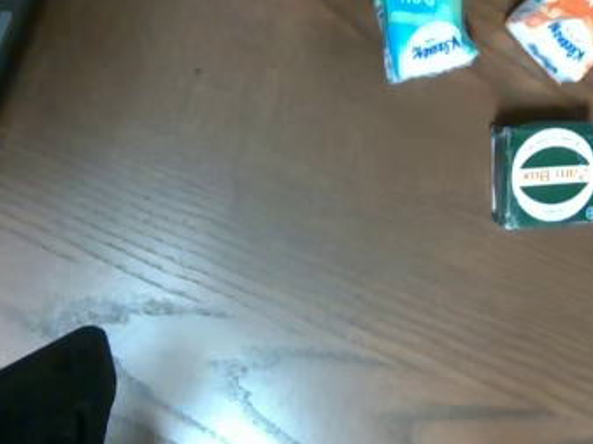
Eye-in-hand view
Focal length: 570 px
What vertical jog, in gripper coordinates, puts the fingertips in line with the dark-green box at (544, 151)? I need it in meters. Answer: Down: 0.073 m
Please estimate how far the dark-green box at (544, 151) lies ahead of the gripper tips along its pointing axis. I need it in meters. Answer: 0.238 m
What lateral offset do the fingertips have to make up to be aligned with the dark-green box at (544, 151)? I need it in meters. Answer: Right: 0.096 m
